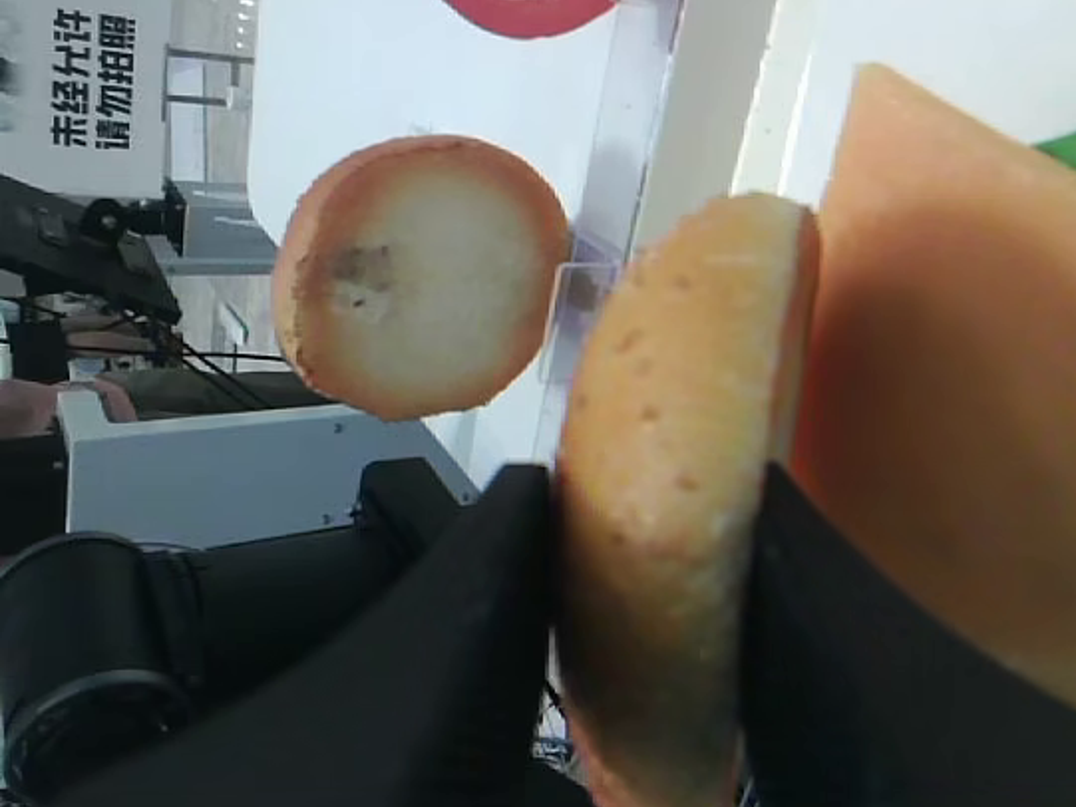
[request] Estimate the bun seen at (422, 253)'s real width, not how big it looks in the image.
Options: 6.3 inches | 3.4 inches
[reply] 3.4 inches
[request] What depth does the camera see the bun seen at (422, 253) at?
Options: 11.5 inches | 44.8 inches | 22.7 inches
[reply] 11.5 inches
